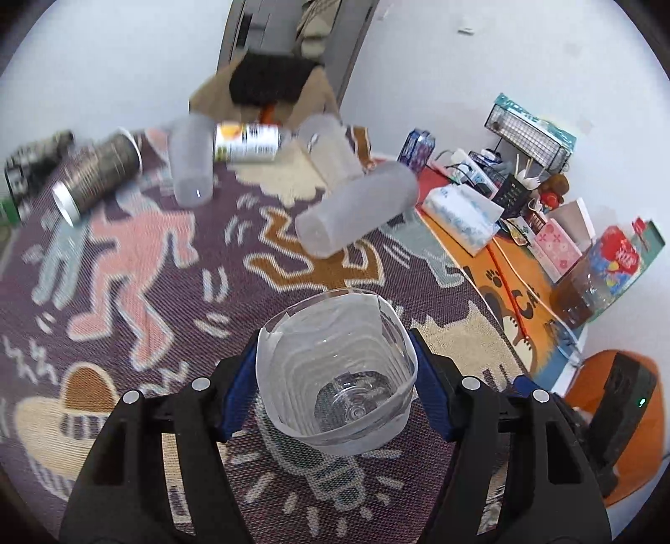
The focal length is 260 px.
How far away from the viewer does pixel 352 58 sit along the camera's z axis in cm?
133.4

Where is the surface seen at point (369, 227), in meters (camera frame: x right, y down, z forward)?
(0.045, -0.052, 0.325)

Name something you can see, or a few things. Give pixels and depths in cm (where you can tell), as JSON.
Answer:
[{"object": "bottle", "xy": [247, 143], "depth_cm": 36.2}, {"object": "largest", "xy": [356, 213], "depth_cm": 29.5}, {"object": "paper cup", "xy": [95, 176]}, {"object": "clear plastic cup", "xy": [335, 376]}]

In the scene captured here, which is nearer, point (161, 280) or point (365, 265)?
point (161, 280)

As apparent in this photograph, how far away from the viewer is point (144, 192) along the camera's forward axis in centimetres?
28.7

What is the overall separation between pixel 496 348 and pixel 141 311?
409mm

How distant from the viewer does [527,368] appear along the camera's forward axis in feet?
0.938

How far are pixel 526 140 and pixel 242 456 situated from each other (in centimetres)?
88.2

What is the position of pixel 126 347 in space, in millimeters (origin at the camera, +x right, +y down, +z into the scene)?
(-183, 70, 162)

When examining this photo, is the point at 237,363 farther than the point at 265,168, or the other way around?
the point at 265,168

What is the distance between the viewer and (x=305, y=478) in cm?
14.7

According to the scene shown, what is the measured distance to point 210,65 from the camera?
1.042 meters

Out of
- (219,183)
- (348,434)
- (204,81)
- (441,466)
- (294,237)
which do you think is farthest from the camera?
(204,81)

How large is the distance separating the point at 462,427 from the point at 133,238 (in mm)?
339

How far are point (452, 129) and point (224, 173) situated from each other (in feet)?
3.212

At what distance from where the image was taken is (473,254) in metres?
0.416

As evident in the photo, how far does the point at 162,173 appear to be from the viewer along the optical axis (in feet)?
1.067

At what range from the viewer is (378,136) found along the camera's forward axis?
134.8 centimetres
